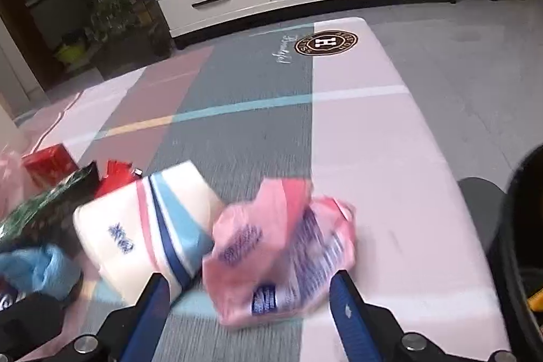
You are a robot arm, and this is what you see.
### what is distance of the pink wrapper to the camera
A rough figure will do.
15 cm.

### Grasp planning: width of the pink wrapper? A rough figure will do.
7 cm.

